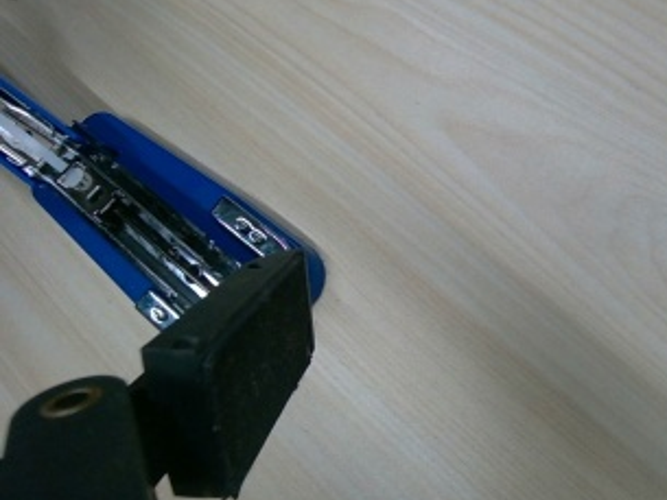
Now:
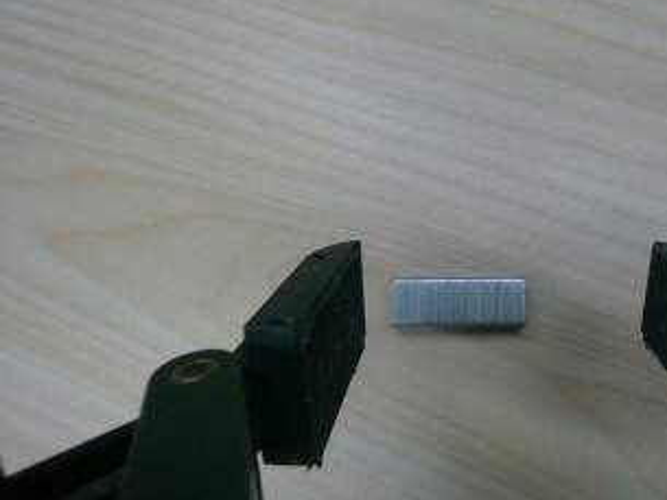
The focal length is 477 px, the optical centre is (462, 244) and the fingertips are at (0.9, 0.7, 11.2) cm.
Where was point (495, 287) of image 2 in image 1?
out of view
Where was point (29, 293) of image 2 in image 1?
[425, 161]
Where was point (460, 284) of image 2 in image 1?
out of view
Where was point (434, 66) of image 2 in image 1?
out of view
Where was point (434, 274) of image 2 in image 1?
out of view
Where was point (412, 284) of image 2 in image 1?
out of view
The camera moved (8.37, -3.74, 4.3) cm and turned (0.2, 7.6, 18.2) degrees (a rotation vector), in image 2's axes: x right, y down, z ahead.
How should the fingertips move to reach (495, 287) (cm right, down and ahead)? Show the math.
Match in image 1: out of view, so can't triangulate
Depth ≈ 12.7 cm
Right of the camera = (x − centre x) × depth / focal length = (495 − 462) × 12.7 / 477 = 0.9 cm
Down from the camera = (y − centre y) × depth / focal length = (287 − 244) × 12.7 / 477 = 1.1 cm
From the fingertips = (right, down, depth) − fingertips = (0.9, 1.1, 12.7) − (0.9, 0.7, 11.2) = (0.0, 0.4, 1.5) cm
Between the fingers? maybe
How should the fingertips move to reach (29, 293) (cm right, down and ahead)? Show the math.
Match in image 1: (425, 161)
Lens distortion: small
With the camera's turn undone = (425, 161) rotated by (-0.2, -7.6, -18.2) degrees = (337, 187)
Disparity in x = 337 − 29 = 308 px
Pixels from centre = 337 − 462 = -125 px
Depth = (focal length × move right − pixels from centre × move ahead) / disparity = (477 × 8.37 − (-125) × 4.3) / 308 = (3992.49 − (-537.5)) / 308 = 4529.99 / 308 = 14.7 cm
Right of the camera ≈ -13.5 cm
Down from the camera ≈ 1.5 cm
From the fingertips = (right, down, depth) − fingertips = (-13.5, 1.5, 14.7) − (0.9, 0.7, 11.2) = (-14.4, 0.8, 3.5) cm
Between the fingers? no
